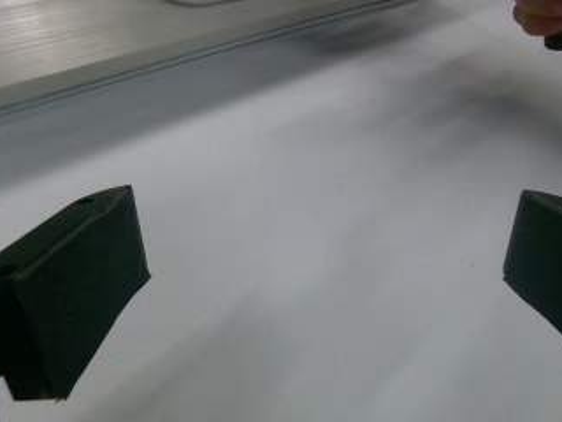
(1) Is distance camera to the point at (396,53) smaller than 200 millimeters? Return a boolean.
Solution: False
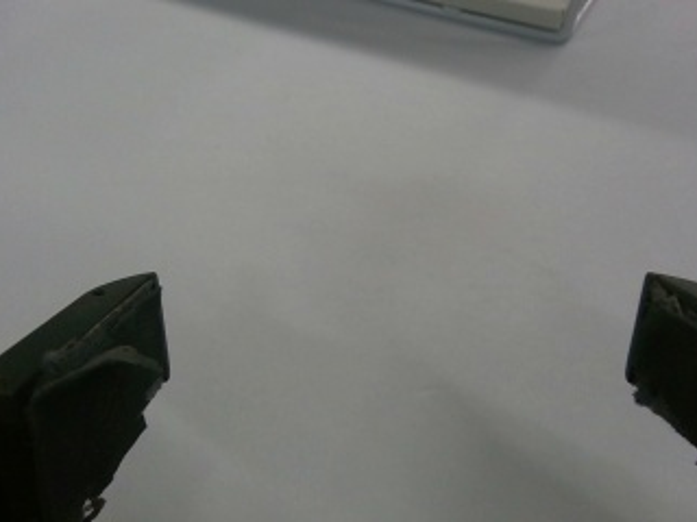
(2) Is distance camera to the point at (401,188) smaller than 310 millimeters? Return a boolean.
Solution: True
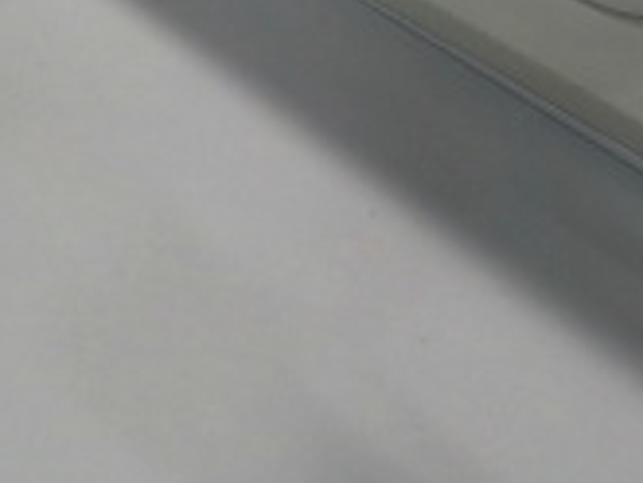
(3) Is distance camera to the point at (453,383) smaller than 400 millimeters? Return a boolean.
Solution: True
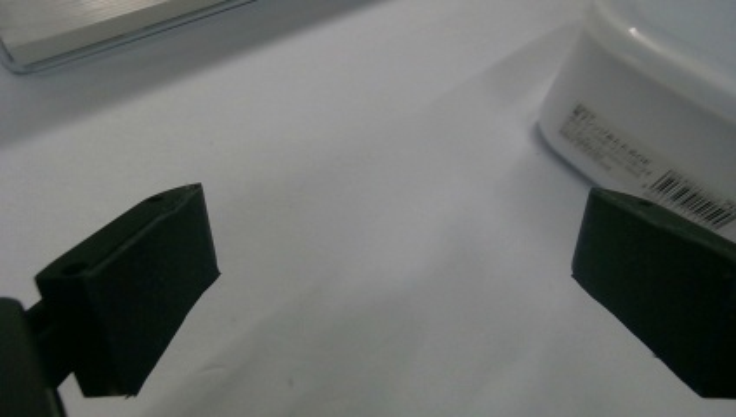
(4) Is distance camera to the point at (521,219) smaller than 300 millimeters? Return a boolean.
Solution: True
